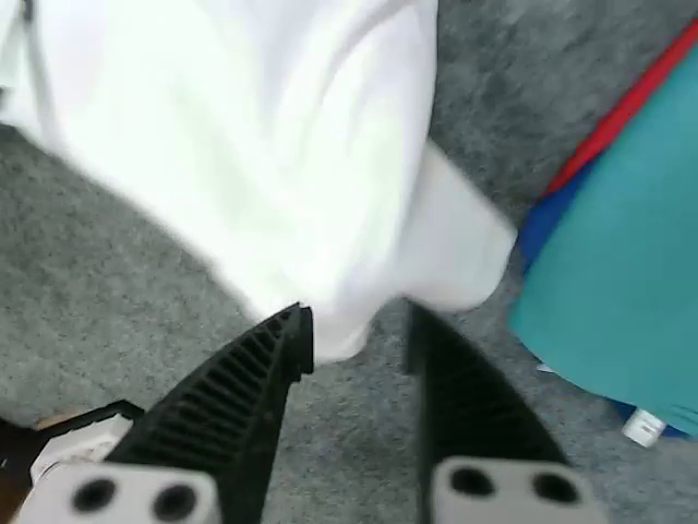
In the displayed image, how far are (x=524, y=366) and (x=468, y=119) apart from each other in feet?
0.418

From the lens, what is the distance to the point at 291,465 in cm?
28.3

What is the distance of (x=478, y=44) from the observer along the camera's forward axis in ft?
0.597

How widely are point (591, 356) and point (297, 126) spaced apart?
0.134 m

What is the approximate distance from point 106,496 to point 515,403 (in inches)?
2.79

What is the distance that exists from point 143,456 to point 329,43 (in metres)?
0.142

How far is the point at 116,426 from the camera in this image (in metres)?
0.262

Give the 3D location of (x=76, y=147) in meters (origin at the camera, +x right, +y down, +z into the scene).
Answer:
(-0.109, -0.044, 0.205)

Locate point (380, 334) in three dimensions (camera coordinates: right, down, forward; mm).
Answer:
(18, 39, 242)

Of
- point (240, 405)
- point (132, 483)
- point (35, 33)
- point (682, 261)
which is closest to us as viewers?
point (132, 483)

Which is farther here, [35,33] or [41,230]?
[41,230]

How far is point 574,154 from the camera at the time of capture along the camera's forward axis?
0.645 feet

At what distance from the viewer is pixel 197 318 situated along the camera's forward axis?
0.241 m

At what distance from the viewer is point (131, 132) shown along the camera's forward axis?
20.0cm

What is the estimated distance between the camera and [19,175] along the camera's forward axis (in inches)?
8.42

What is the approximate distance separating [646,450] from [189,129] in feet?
0.932

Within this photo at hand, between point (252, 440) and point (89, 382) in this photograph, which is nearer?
point (252, 440)

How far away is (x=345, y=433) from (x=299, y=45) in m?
0.197

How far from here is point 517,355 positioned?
0.802 ft

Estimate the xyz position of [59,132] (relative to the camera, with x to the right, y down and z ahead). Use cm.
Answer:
(-11.5, -4.9, 20.3)

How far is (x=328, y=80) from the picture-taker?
6.92 inches

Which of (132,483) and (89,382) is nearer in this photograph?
(132,483)

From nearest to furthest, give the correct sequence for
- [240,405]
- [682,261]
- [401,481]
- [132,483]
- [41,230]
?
[132,483]
[240,405]
[682,261]
[41,230]
[401,481]
